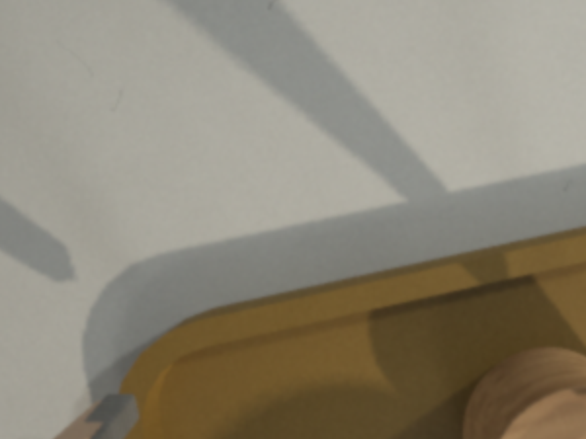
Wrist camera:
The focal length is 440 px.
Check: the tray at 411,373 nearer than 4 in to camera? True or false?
false
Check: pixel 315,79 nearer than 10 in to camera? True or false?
true
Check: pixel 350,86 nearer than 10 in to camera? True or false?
true
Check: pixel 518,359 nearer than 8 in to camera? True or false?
true
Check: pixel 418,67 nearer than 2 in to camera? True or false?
false
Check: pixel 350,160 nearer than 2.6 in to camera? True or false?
false
